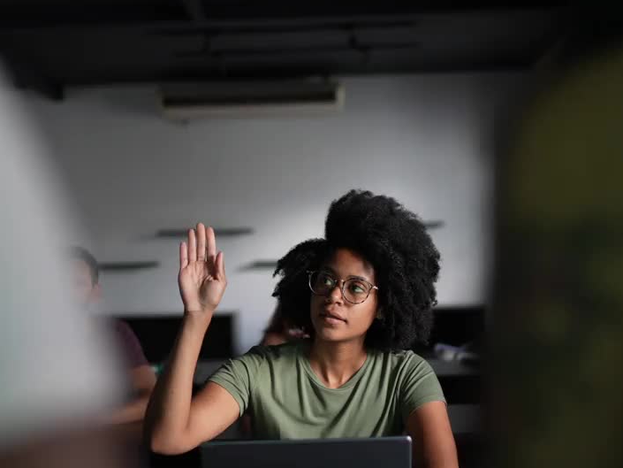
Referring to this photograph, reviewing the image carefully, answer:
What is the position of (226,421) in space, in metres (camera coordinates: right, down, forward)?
(-0.24, 0.54, 2.08)

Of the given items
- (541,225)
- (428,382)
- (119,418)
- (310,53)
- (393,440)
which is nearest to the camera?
(541,225)

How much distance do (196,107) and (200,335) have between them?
407 centimetres

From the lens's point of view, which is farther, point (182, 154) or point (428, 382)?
point (182, 154)

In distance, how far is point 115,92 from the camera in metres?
6.48

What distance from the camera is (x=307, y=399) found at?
2191 mm

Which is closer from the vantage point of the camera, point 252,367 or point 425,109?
point 252,367

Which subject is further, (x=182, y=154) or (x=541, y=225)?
(x=182, y=154)

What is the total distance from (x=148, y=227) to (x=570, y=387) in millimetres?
6337

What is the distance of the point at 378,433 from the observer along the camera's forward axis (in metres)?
2.13

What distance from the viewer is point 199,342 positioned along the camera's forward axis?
6.05ft

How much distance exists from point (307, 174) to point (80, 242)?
6.08 meters

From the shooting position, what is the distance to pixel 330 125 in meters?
6.42

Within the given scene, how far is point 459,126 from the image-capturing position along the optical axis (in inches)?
252

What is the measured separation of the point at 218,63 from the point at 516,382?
19.4 ft

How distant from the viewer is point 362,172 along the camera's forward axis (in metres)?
6.41

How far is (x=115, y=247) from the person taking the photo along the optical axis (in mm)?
6438

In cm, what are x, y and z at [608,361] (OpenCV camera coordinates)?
(11, 5, 26)

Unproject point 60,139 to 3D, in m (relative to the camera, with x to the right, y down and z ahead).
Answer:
(-2.21, -0.84, 6.35)

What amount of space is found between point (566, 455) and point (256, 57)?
5.77 meters

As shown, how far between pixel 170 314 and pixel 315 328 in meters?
3.76

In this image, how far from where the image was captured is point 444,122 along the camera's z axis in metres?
6.38

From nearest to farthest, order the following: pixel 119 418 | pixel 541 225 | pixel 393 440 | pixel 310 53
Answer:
pixel 541 225 < pixel 119 418 < pixel 393 440 < pixel 310 53
